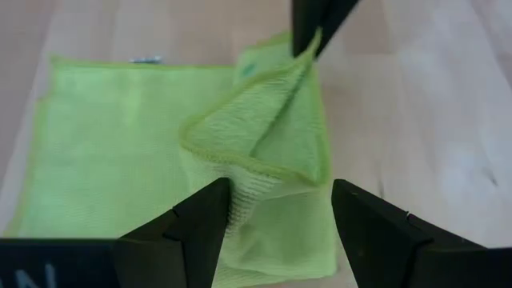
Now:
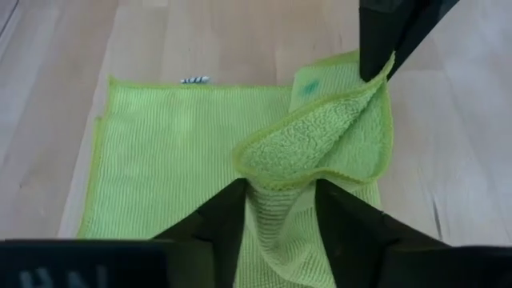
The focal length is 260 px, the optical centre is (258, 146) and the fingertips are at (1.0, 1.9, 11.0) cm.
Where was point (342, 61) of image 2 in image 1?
[279, 40]
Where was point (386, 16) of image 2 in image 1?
out of view
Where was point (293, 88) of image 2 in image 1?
[236, 68]
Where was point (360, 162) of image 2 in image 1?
[298, 143]
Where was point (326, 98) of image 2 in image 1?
[256, 78]
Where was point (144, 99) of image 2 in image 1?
[91, 78]
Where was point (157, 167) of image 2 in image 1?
[104, 148]
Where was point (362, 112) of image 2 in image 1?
[294, 91]
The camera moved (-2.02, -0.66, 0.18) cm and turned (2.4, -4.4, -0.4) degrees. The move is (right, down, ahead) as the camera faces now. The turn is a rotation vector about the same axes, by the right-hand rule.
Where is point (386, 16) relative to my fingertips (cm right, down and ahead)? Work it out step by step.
Match in image 1: out of view, so can't triangulate
Depth by eye ≈ 12.3 cm
Right of the camera = (x - centre x) * depth / focal length = (386 - 258) * 12.3 / 260 = 6.1 cm
Down from the camera = (y - centre y) * depth / focal length = (16 - 146) * 12.3 / 260 = -6.2 cm
From the fingertips = (right, down, depth) - fingertips = (6.1, -6.2, 12.3) - (1.0, 1.9, 11.0) = (5.1, -8.1, 1.3) cm
Would closing now pinch that exact spot? no
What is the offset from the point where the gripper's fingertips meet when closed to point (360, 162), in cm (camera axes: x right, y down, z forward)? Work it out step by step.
Match in image 1: (298, 143)
Lens distortion: small
Without the rotation = (298, 143) rotated by (-2.4, 4.4, 0.4) degrees = (319, 154)
Parallax in x = 319 - 360 = -41 px
Pixels from centre = 319 - 258 = 61 px
Depth = (focal length * move right - pixels from centre * move ahead) / parallax = (260 * (-2.02) - 61 * 0.18) / (-41) = (-525.2 - 10.98) / (-41) = -536.18 / (-41) = 13.1 cm
Right of the camera = (x - centre x) * depth / focal length = (360 - 258) * 13.1 / 260 = 5.1 cm
Down from the camera = (y - centre y) * depth / focal length = (162 - 146) * 13.1 / 260 = 0.8 cm
From the fingertips = (right, down, depth) - fingertips = (5.1, 0.8, 13.1) - (1.0, 1.9, 11.0) = (4.1, -1.1, 2.1) cm
Would closing now pinch that exact spot? no
